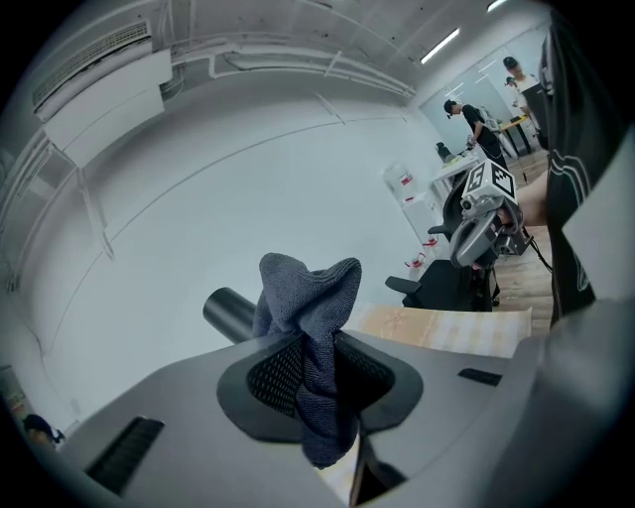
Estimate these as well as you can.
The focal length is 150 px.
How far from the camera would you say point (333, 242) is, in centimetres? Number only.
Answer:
117.3
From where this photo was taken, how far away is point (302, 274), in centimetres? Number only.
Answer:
10.1
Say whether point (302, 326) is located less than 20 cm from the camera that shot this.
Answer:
Yes.
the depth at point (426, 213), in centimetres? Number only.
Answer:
145.3
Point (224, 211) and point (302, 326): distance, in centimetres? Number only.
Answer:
104.9
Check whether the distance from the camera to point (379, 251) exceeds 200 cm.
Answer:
No.
